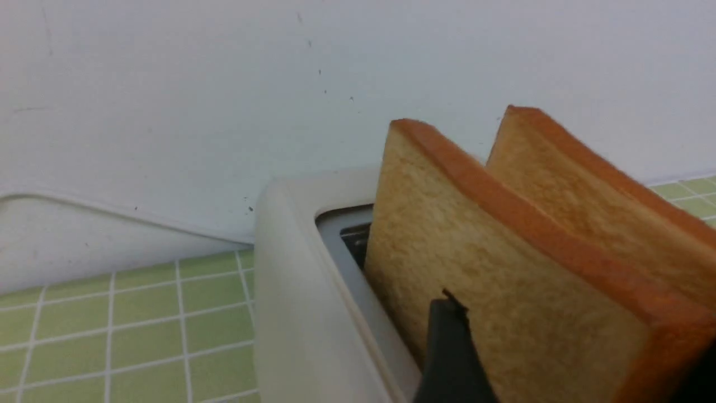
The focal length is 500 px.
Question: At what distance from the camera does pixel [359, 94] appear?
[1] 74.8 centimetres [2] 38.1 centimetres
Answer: 2

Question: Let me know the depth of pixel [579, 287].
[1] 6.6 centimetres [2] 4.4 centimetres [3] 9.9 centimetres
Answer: 3

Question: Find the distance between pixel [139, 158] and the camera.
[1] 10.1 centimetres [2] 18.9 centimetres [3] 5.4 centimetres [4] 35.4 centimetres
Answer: 4

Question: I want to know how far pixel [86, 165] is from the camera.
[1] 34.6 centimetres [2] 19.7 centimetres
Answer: 1

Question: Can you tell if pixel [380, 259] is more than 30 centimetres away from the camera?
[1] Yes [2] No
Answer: 2

